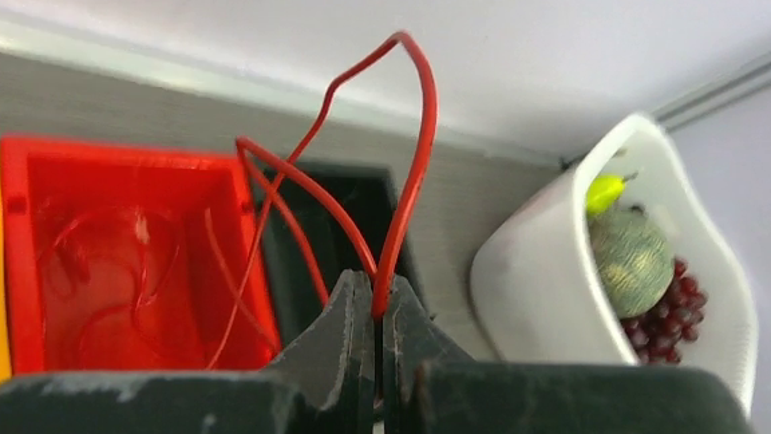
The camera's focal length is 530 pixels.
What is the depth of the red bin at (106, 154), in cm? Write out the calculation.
Actual span ≈ 11.3 cm
Edges: (5, 255), (248, 249)
Apparent span = sqrt((248 - 5)^2 + (255 - 249)^2) = 243 px
Depth = focal length * actual span / apparent span = 530 * 11.3 / 243 = 24.6 cm
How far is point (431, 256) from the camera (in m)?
0.507
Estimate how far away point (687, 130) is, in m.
0.690
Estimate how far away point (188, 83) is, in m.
0.409
